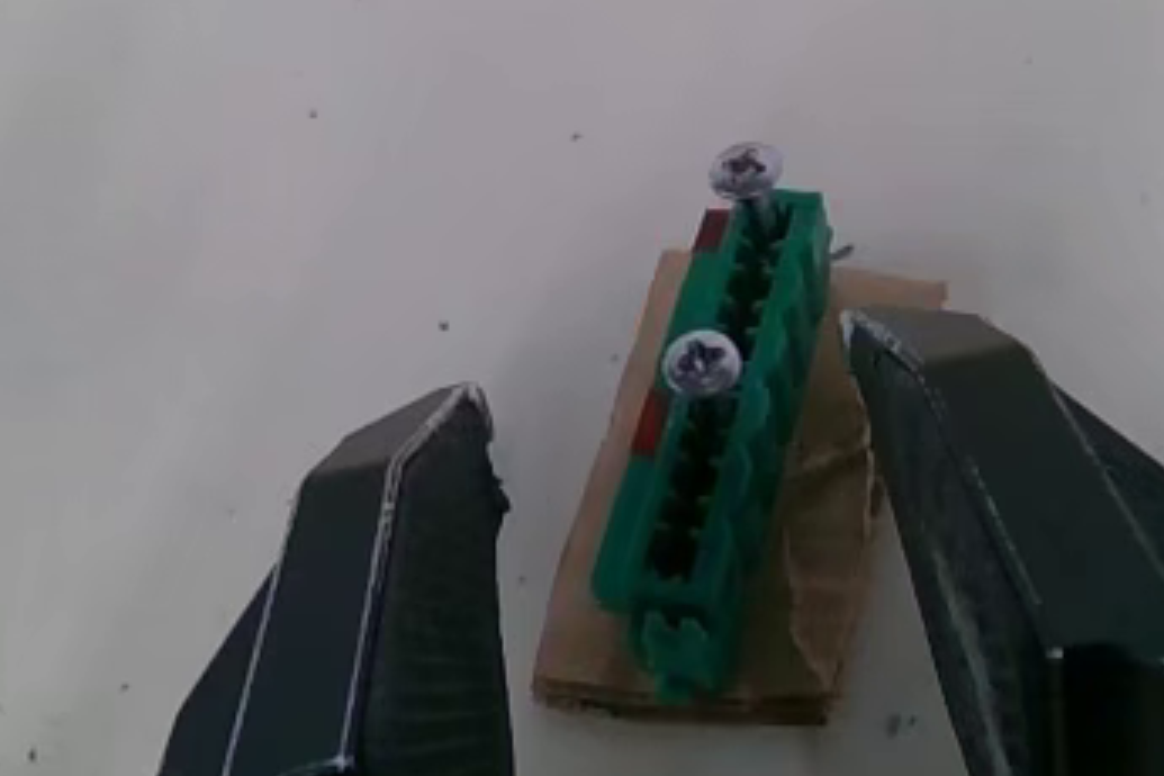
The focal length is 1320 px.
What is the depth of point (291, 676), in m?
0.07
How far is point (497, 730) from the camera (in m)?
0.09
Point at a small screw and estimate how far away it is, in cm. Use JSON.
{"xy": [700, 366], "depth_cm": 10.0}
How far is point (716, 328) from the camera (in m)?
0.10
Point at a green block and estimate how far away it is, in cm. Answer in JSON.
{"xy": [686, 538], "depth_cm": 9.2}
